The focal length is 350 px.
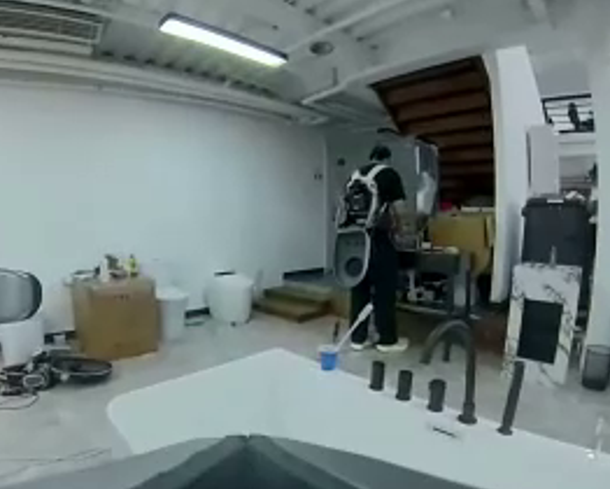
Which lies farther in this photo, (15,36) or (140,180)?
(140,180)

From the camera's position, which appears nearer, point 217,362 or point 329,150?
point 217,362

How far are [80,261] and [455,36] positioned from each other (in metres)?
3.987

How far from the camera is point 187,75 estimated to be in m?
3.286

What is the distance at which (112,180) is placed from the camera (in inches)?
122.33

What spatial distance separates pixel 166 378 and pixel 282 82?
356.4 cm

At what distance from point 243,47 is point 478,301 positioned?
3070 millimetres

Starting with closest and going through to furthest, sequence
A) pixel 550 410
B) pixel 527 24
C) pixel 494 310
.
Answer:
pixel 550 410, pixel 527 24, pixel 494 310

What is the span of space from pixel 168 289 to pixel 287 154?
259.6 cm

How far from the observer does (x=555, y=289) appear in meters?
2.135

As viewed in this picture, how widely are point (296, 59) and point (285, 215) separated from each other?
2062mm

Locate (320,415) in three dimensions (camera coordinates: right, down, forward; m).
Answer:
(0.062, 0.581, 1.127)

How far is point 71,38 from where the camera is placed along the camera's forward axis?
2143 millimetres

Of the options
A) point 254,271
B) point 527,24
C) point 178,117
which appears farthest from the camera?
point 254,271

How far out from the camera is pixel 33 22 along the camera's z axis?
6.139 feet

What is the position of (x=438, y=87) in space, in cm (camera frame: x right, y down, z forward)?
(151.6, -174.4, 373.1)

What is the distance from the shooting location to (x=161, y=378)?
2.213m

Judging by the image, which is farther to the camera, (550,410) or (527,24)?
(527,24)

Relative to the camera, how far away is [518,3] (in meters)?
2.430

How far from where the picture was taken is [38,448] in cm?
124.8

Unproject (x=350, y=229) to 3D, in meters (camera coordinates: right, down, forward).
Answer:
(0.360, -0.119, 2.795)

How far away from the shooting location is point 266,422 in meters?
1.187

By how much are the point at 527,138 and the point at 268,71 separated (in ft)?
10.019
